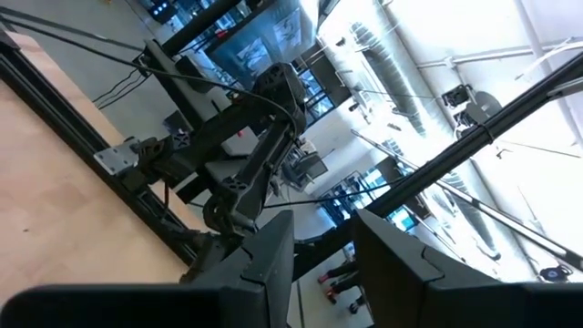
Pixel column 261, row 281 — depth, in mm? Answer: Somewhere near 59 millimeters.
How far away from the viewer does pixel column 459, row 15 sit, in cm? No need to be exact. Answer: That's 303 centimeters.
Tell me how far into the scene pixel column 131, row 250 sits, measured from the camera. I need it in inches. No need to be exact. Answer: Pixel column 131, row 250 sits about 20 inches away.
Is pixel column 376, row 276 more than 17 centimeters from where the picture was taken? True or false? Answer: false
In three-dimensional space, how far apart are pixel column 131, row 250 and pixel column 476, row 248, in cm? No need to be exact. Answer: My estimate is 550 centimeters.
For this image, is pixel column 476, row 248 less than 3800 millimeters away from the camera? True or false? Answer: false
